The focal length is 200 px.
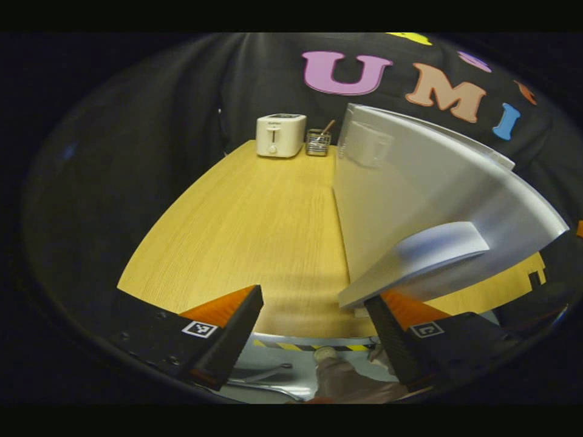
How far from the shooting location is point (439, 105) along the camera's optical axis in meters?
0.446

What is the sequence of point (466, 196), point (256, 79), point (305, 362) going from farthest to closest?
1. point (305, 362)
2. point (256, 79)
3. point (466, 196)

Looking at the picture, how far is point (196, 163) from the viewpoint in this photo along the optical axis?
0.683 m

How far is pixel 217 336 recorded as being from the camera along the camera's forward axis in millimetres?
72

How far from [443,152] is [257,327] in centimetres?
25.8

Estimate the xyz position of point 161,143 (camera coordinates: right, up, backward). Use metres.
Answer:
(-0.407, 0.258, -0.454)

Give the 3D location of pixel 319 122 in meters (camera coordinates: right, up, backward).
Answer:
(0.097, 0.425, -0.668)

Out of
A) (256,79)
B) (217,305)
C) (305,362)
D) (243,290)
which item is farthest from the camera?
(305,362)

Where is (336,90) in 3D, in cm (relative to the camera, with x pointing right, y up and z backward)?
(14.7, 53.4, -55.1)

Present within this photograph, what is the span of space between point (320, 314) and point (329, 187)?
0.335 metres

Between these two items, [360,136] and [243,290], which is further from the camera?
[360,136]

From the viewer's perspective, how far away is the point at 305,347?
0.773 meters

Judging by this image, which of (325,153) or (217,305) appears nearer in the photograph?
(217,305)

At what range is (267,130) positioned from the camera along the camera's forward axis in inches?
19.48

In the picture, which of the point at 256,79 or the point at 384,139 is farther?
the point at 256,79

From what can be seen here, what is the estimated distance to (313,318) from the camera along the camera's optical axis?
0.677 ft

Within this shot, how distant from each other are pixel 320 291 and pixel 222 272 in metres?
0.140

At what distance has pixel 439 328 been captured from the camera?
0.056m

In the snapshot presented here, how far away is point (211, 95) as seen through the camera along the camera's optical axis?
55.8 centimetres

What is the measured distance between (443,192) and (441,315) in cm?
8.1

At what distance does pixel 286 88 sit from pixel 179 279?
74.5 cm

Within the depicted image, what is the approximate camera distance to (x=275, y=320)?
0.667ft

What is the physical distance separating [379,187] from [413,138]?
0.241ft
